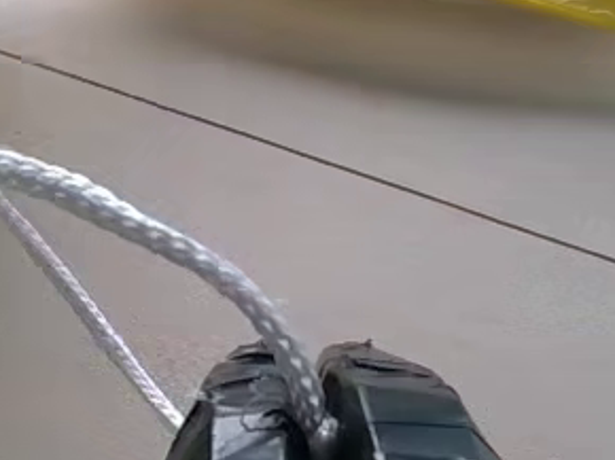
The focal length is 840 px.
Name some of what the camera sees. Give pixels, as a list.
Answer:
- white drawstring cord (75, 206)

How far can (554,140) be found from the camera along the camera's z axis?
21.1 cm

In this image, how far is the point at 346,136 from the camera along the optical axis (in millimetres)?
207

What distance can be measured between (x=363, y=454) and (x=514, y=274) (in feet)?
0.386

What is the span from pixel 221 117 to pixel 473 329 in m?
0.083

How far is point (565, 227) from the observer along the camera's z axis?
0.190 meters

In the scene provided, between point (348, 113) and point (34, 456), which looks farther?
point (348, 113)

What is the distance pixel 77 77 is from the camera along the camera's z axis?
0.714 ft

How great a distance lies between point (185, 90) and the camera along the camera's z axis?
21.6cm

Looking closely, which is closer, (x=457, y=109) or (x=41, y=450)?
(x=41, y=450)

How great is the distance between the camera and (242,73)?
22.3 cm

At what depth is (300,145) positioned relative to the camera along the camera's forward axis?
0.668ft

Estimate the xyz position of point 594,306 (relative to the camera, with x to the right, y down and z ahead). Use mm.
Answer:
(58, 16, 176)

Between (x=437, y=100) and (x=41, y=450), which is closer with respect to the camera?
(x=41, y=450)

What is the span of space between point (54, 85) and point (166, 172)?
4.6 cm

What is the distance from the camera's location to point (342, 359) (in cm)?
8.4

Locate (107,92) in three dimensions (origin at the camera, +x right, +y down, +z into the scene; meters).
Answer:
(-0.052, -0.035, 0.214)
